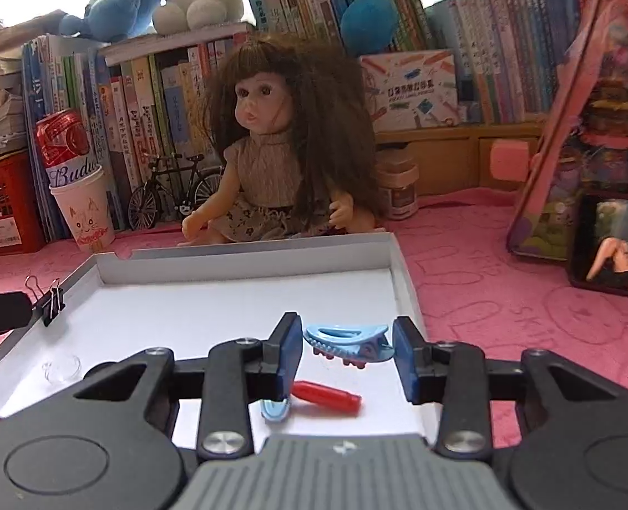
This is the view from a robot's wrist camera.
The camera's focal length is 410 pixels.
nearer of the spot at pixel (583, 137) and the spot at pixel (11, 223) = the spot at pixel (583, 137)
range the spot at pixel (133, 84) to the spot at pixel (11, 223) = 287 millimeters
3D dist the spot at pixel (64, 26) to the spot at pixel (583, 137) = 670 millimeters
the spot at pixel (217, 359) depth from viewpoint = 91 millimeters
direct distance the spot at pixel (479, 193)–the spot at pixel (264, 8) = 367 millimeters
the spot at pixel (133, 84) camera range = 497 millimeters
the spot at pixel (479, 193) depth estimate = 483 millimeters
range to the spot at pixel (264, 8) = 468 millimeters
